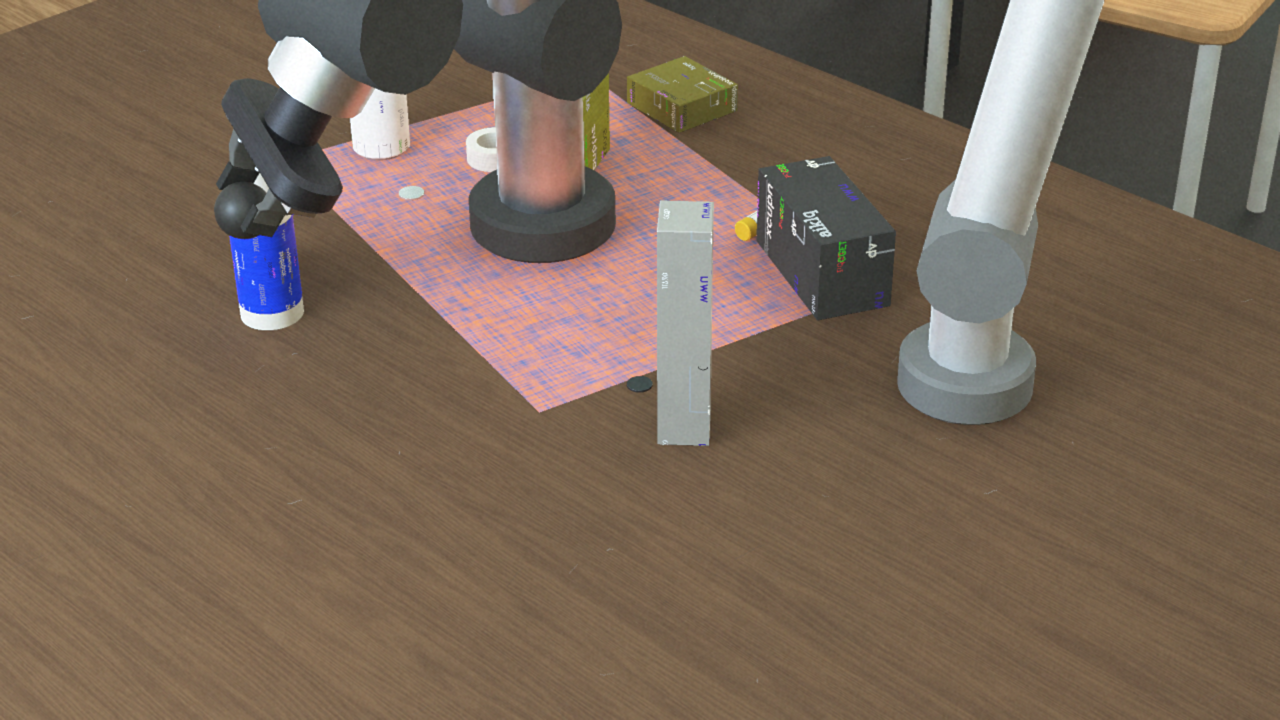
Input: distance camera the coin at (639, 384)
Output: 1.59 metres
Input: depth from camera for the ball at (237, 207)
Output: 1.49 metres
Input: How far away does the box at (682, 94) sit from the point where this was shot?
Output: 1.94 metres
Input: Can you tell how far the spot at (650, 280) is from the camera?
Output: 1.71 metres
